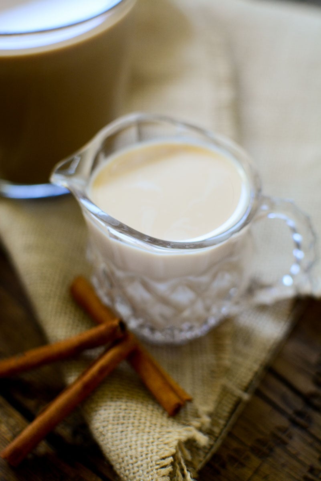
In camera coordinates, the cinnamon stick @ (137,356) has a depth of 31.1 cm.
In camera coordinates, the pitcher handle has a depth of 31.5 cm.
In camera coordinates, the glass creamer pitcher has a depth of 29.2 cm.
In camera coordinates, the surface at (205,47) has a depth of 43.5 cm.
